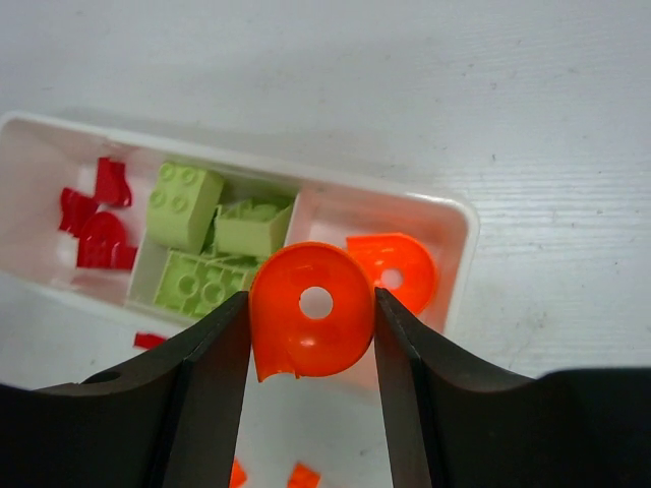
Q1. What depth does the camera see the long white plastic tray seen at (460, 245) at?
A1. about 7.1 inches

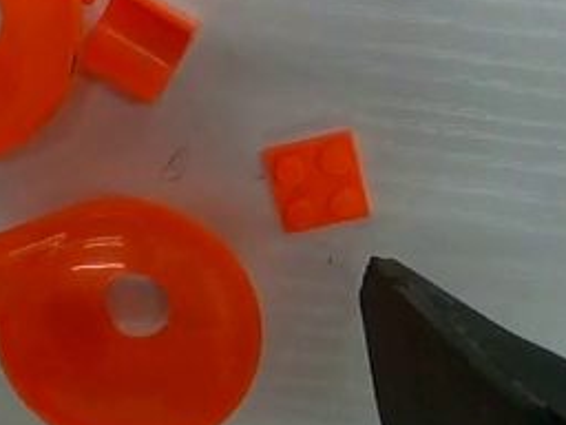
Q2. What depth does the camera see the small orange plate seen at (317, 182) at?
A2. about 6.3 inches

